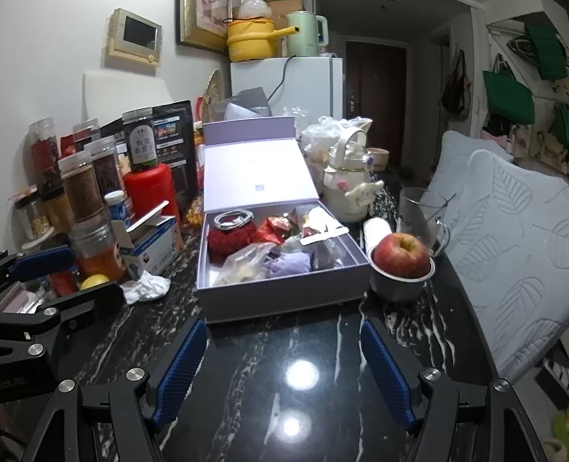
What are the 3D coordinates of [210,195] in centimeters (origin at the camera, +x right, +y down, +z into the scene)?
(-14.4, -7.1, 49.3)

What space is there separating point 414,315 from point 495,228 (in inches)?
11.67

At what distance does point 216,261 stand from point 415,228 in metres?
0.328

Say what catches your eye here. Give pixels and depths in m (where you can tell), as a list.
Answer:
- soft purple pouch (289, 264): 0.339 m
- crumpled white cloth (147, 289): 0.342 m
- glass mug (421, 215)
- black marble table (289, 406): 0.212 m
- small carton (154, 245): 0.379 m
- open lavender box (281, 296): 0.311 m

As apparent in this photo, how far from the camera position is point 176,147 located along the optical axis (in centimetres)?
51.4

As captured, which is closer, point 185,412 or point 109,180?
point 185,412

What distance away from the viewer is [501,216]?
394mm

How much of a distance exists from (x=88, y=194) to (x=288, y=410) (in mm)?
393

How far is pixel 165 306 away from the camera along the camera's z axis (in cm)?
33.5

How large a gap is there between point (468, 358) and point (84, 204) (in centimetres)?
57.0

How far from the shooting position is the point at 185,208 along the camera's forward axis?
0.561 meters

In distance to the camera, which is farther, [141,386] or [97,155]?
[97,155]

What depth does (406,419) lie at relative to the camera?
6.0 centimetres

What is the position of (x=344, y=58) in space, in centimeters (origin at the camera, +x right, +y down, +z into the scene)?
(85.9, -251.5, 312.6)

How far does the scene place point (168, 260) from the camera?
41.7 centimetres

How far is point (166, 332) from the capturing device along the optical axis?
0.962 feet

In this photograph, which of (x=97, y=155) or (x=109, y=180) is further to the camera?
(x=109, y=180)

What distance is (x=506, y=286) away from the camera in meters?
0.334
